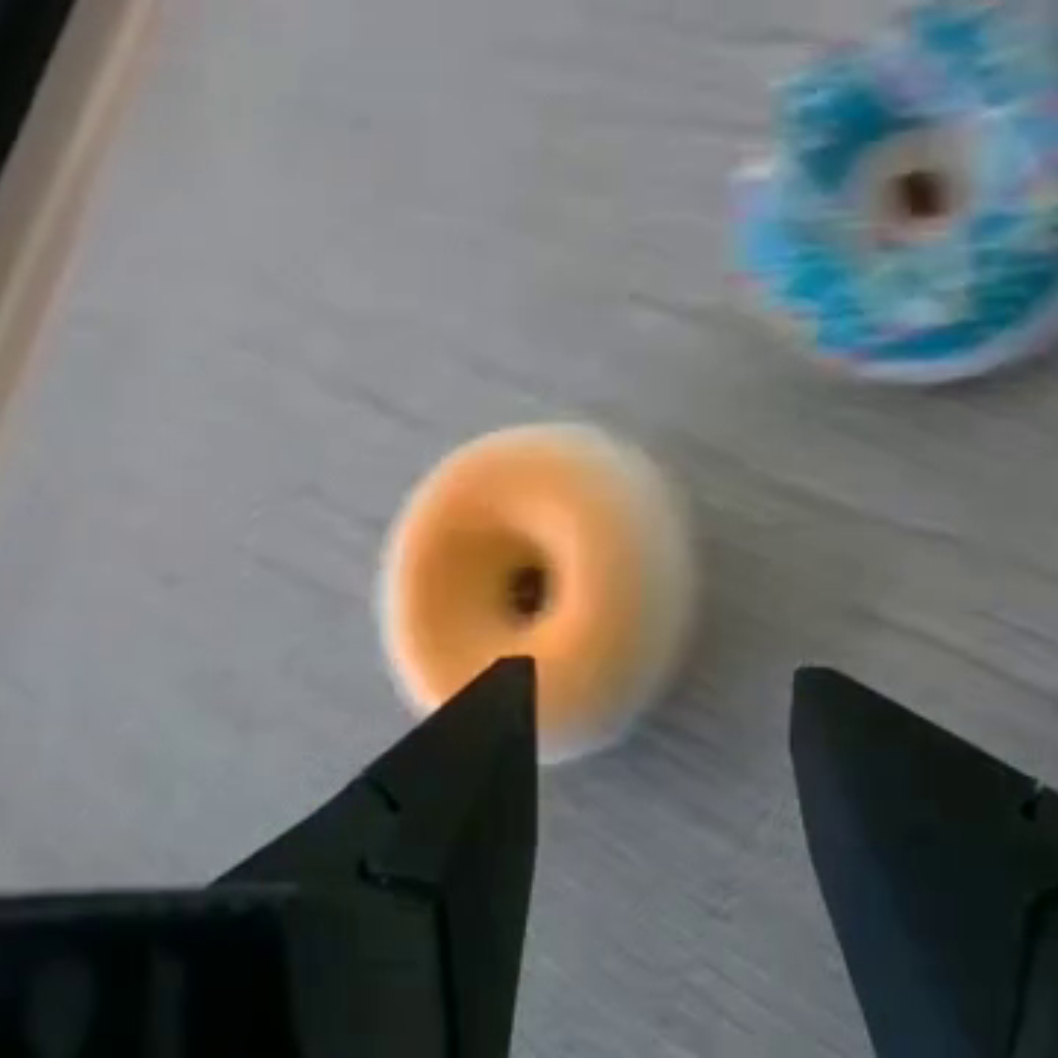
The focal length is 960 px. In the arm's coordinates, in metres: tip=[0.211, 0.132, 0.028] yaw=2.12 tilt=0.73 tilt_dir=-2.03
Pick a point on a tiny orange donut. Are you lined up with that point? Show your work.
Tiny orange donut: pixel (533, 589)
Where the gripper would land if it went straight down: (746, 718)
Error right in the image ≈ -0.025 m
Error up in the image ≈ 0.018 m
Image right, in the arm's axes = (cos(yaw), sin(yaw)) = (cos(2.12), sin(2.12)) = (-0.522, 0.853)
Image up, in the arm's axes = (-sin(yaw), cos(yaw)) = (-0.853, -0.522)
Move = error right × image right + error up × image up = -0.025 × (-0.522, 0.853) + 0.018 × (-0.853, -0.522) = (-0.002, -0.031) m
Goal = tip + move = (0.211, 0.132) + (-0.002, -0.031) = (0.209, 0.101) m
Distance to move = √((-0.002)² + (-0.031)²) = 0.031 m
Lined up (within 0.02 m)? 0.031 ≥ 0.02, so no
